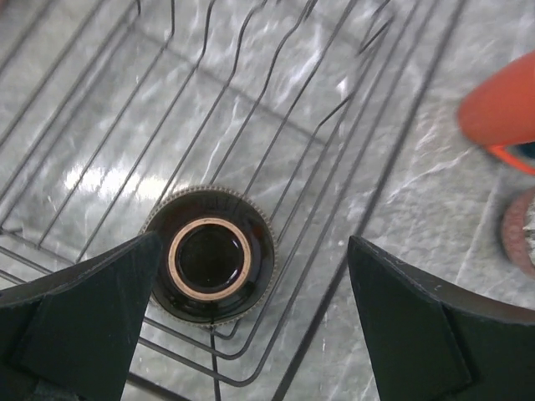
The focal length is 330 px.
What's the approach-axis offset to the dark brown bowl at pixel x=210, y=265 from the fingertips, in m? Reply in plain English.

Depth-wise, along the approach, the dark brown bowl at pixel x=210, y=265 lies in front of the fingers by 0.023m.

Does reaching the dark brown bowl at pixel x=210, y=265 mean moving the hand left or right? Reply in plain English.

Relative to the gripper, the dark brown bowl at pixel x=210, y=265 is on the left.

